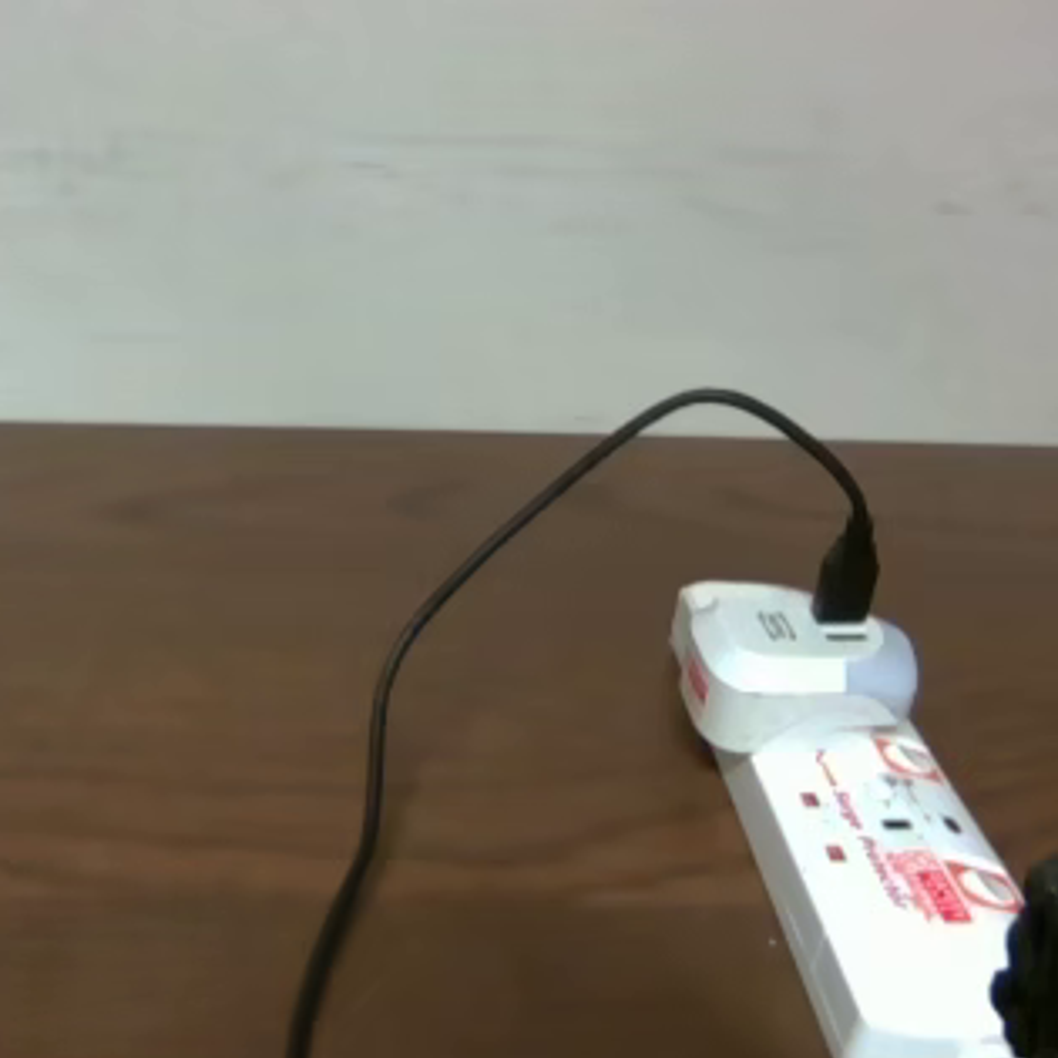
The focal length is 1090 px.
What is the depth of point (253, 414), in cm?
61.6
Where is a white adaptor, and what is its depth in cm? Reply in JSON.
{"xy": [891, 888], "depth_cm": 29.5}
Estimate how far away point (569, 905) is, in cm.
32.4
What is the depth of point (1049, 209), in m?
0.564
